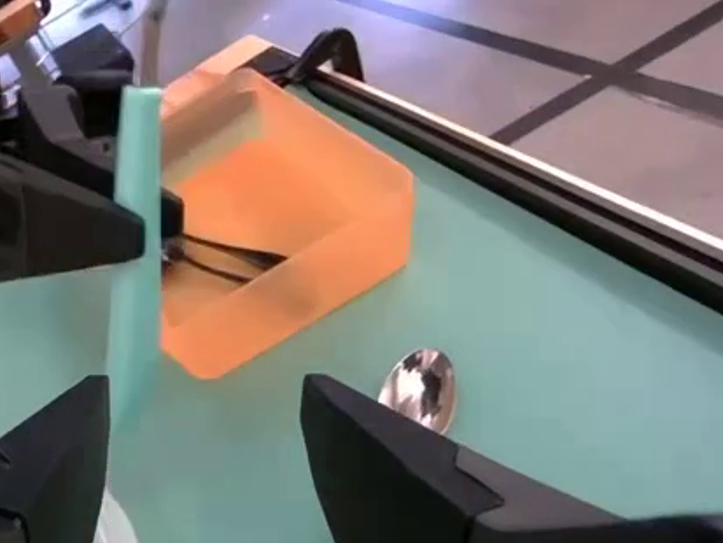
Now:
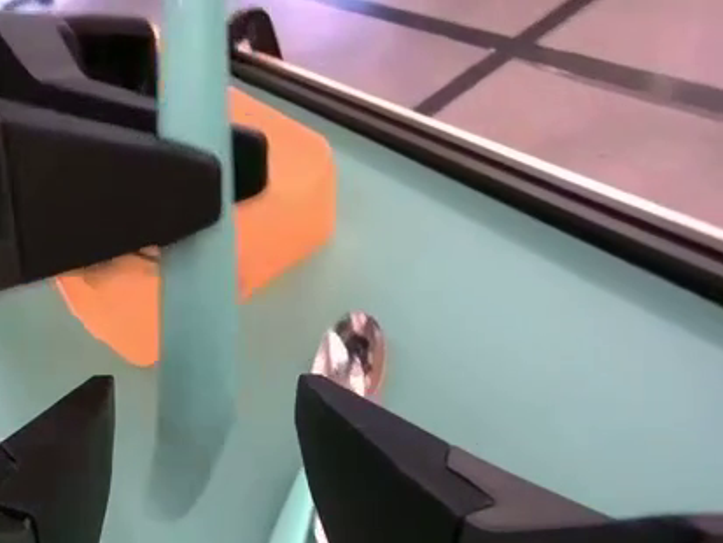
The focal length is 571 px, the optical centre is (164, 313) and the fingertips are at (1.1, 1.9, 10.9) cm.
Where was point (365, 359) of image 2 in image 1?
[435, 398]
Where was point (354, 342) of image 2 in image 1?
[426, 380]
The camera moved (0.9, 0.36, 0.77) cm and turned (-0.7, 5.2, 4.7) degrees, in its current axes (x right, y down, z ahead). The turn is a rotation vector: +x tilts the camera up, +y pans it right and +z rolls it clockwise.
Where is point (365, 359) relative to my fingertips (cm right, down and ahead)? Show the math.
In image 1: (435, 398)
Lens distortion: small, but the shift is too small to rely on once the turn is undone
Depth by eye ~ 30.0 cm
Right of the camera = (x - centre x) * depth / focal length = (365 - 164) * 30.0 / 571 = 10.6 cm
Down from the camera = (y - centre y) * depth / focal length = (359 - 313) * 30.0 / 571 = 2.4 cm
Offset = (right, down, depth) - fingertips = (10.6, 2.4, 30.0) - (1.1, 1.9, 10.9) = (9.5, 0.5, 19.1) cm
If I closed now, would that point be between the fingertips? no
